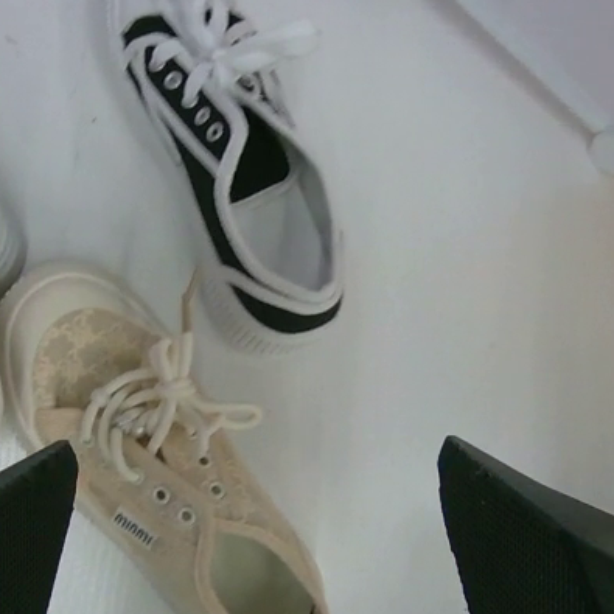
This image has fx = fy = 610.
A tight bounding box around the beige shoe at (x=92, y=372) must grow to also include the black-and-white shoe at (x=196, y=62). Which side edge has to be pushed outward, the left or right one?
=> Right.
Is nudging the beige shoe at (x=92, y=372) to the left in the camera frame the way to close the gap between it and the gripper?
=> No.
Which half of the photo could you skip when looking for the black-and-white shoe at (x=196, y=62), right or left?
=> Right.
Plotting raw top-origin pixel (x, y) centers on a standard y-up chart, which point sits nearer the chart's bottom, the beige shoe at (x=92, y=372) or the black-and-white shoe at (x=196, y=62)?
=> The black-and-white shoe.
